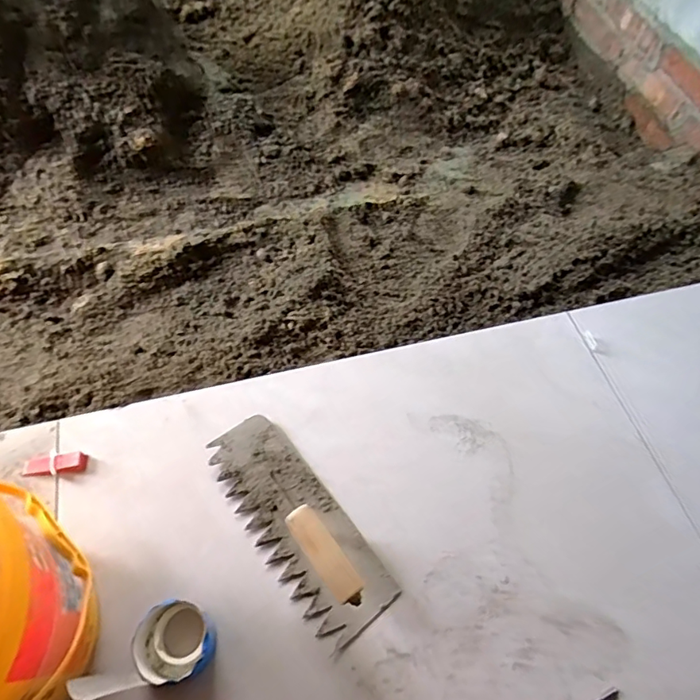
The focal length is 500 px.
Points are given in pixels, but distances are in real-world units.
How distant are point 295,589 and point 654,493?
47.3 cm

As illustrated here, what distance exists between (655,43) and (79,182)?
1.185 metres

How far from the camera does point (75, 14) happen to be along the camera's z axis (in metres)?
0.914

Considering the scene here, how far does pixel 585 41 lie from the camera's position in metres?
1.211

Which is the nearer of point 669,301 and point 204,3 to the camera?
point 669,301

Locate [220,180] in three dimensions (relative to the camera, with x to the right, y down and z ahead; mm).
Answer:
(-268, -350, 1030)

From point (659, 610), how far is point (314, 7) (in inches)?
52.74

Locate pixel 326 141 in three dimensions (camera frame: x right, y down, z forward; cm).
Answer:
(-5.1, -45.6, 108.8)

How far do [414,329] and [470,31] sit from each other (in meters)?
0.837

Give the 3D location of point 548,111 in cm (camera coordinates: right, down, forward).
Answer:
(46.6, -55.9, 117.3)

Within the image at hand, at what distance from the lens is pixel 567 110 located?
46.22 inches

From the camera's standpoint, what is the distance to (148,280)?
85.1 cm

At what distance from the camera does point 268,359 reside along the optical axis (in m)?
0.712

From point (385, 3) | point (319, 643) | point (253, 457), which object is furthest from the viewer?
point (385, 3)

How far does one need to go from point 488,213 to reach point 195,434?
2.119ft

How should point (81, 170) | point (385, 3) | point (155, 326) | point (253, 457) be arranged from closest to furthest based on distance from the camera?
point (253, 457) < point (155, 326) < point (81, 170) < point (385, 3)

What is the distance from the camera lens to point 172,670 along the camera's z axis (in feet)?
1.678

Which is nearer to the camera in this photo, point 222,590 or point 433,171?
point 222,590

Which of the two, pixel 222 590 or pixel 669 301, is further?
pixel 669 301

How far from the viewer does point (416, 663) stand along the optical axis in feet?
1.752

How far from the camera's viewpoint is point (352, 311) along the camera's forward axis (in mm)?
775

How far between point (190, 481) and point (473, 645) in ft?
1.244

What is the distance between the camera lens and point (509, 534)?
60.9cm
